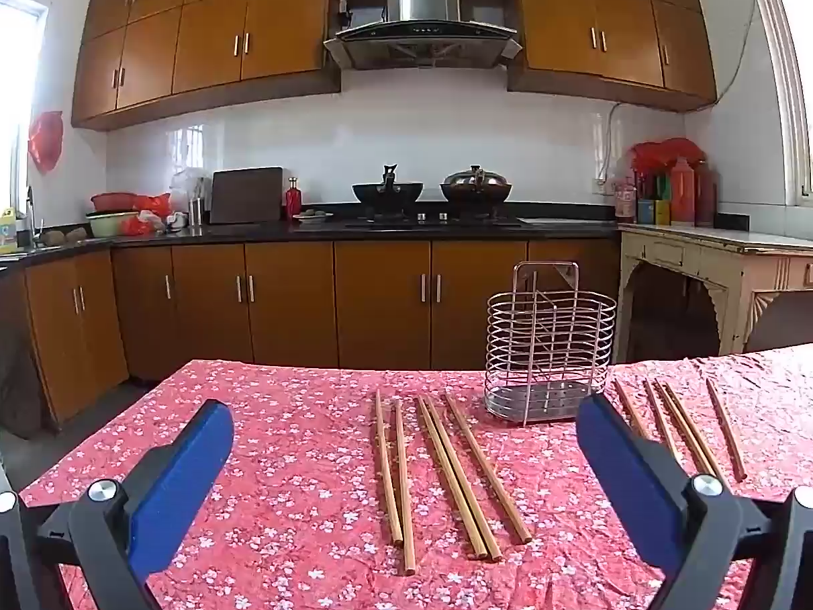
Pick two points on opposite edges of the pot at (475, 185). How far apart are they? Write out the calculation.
Physical size ≈ 29.6 cm
Edges: (442, 183), (511, 187)
Size in the image = √((511 − 442)² + (187 − 183)²) = 69 px
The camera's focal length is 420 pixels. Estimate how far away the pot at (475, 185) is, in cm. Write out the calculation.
Distance = focal length × physical size / size in the image = 420 × 29.6 / 69 = 180.2 cm
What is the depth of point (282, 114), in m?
2.019
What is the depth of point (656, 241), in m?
1.181
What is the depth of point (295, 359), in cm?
165.4
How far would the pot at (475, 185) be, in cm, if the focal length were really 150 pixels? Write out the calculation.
Distance = focal length × physical size / size in the image = 150 × 29.6 / 69 = 64.3 cm
